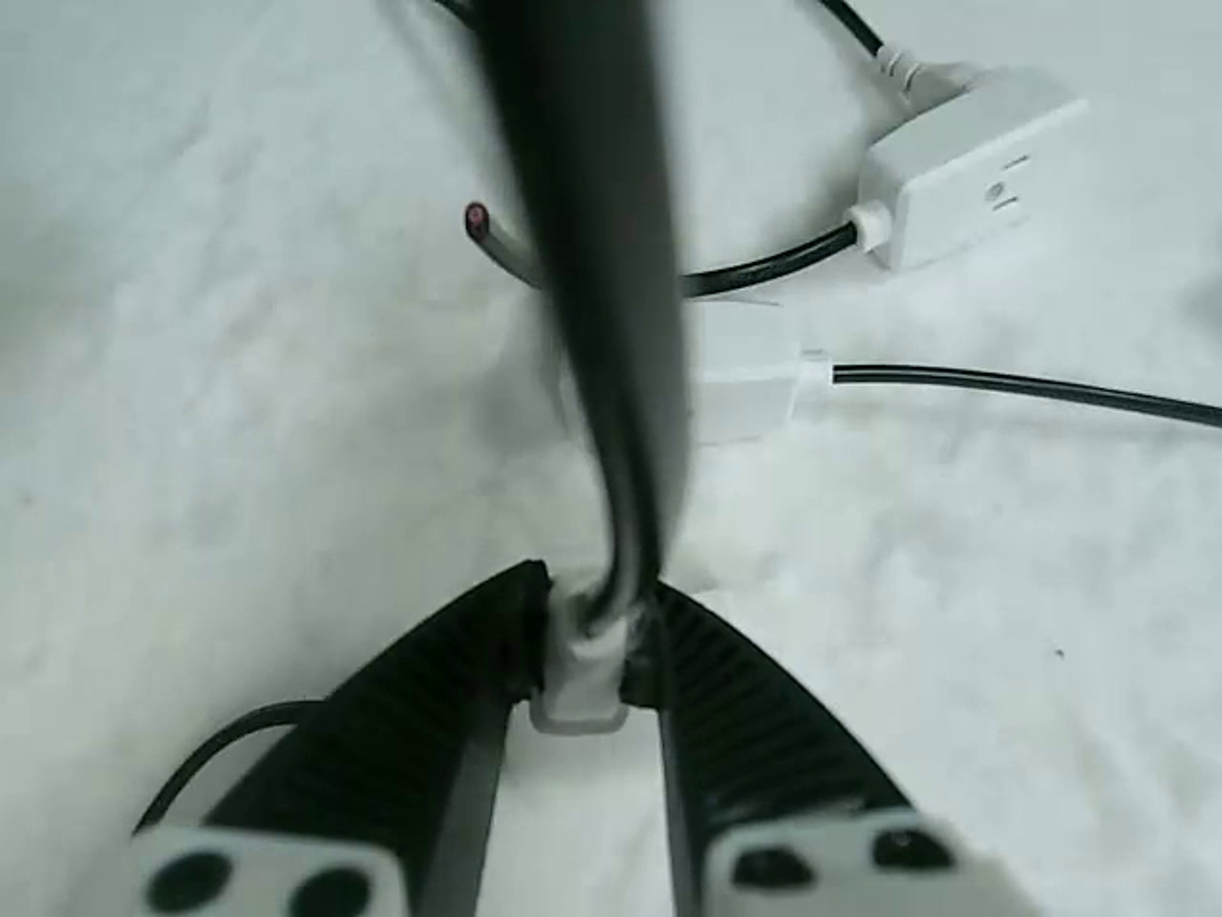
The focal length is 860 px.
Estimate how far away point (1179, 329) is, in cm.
19.8
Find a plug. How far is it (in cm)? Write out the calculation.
Location: (965, 170)
Opposite edges: (938, 256), (993, 72)
Size in pixels = sqrt((993 - 938)**2 + (256 - 72)**2) = 192 px
True size ~ 4.4 cm
Depth = focal length * true size / size in pixels = 860 * 4.4 / 192 = 19.7 cm
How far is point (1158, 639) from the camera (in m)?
0.173
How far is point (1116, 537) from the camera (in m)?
0.181
